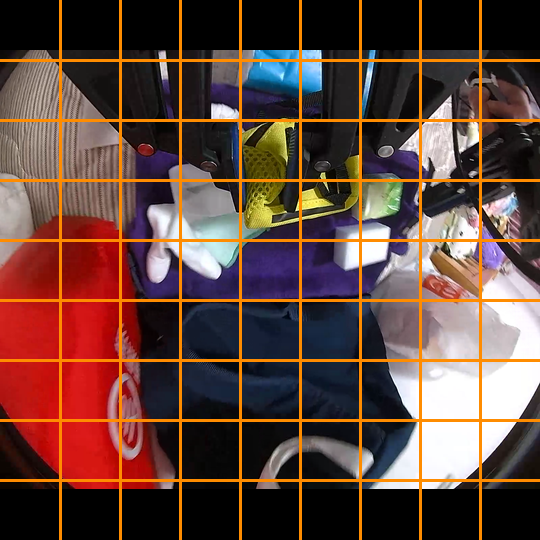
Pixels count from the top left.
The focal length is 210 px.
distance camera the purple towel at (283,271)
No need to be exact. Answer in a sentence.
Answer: Seen from the camera, the purple towel at (283,271) lies at a depth of 268 mm.
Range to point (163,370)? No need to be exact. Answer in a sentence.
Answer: The picture puts point (163,370) at a depth of 185 mm.
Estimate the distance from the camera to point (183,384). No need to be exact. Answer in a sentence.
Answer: Relative to the camera, point (183,384) sits at a depth of 179 mm.
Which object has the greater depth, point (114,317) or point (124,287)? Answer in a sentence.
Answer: In this photo, of point (114,317) and point (124,287), the more distant one is point (124,287).
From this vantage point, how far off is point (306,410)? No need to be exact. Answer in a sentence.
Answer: The camera is separated from point (306,410) by 167 mm.
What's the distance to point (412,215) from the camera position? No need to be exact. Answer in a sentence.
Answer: The camera sees point (412,215) at a depth of 241 mm.
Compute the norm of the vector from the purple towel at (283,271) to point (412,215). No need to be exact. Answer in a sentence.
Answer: The purple towel at (283,271) and point (412,215) are 207 mm apart.
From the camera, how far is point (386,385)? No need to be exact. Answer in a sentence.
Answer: The range from the camera to point (386,385) is 254 mm.
